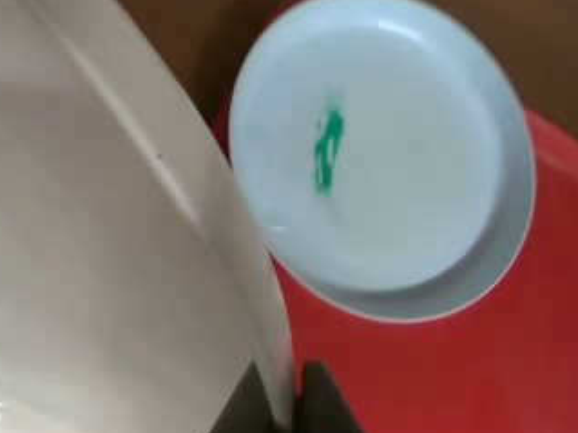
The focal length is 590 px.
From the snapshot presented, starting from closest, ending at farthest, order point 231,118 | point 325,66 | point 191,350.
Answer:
point 191,350 → point 231,118 → point 325,66

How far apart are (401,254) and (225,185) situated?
272 mm

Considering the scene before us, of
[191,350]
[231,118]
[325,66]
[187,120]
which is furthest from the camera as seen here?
[325,66]

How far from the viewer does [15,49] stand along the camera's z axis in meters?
0.092

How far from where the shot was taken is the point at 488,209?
1.194 feet

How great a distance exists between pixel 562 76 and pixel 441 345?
238 mm

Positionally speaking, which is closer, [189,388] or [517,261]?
[189,388]

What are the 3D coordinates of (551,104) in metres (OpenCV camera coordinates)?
(0.192, -0.082, 0.423)

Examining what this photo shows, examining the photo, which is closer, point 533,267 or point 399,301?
point 399,301

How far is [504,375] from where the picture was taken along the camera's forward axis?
1.122 feet

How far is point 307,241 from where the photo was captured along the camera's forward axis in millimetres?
314

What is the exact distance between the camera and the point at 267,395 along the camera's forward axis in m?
0.080

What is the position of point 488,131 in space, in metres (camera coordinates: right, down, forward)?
(0.127, -0.055, 0.372)

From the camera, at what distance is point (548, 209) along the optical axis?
390 millimetres

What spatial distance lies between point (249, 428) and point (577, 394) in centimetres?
34.6

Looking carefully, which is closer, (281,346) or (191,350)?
(281,346)

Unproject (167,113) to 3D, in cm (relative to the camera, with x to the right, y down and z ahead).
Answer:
(-1.5, -1.3, 7.3)

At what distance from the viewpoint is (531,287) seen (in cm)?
36.7

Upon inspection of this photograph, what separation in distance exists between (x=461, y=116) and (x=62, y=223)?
310 millimetres

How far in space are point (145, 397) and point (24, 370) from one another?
3.1cm

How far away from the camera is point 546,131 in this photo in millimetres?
395

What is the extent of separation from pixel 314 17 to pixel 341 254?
0.452 ft

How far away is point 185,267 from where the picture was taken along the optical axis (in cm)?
10.0
